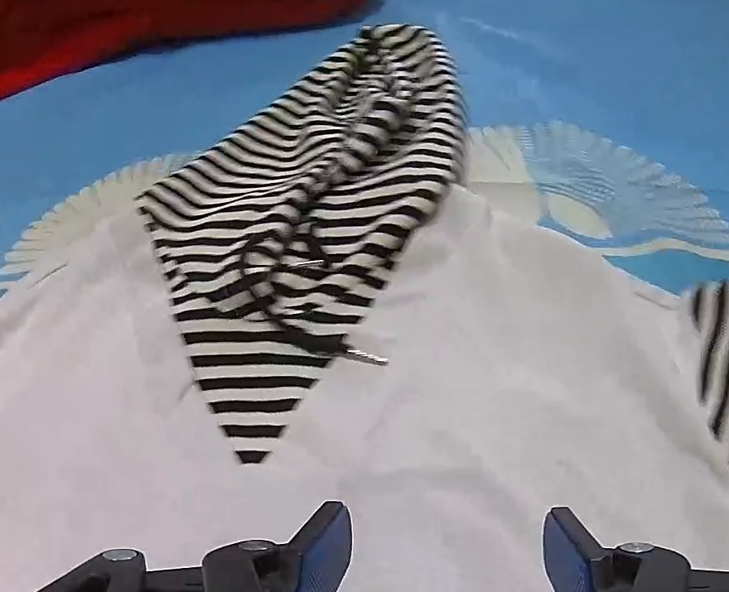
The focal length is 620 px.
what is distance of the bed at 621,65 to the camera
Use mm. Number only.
592
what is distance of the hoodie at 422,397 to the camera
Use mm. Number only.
317
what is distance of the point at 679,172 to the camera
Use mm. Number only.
446
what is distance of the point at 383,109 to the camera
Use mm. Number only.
472
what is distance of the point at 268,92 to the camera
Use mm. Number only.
612
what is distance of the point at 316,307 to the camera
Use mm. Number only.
373
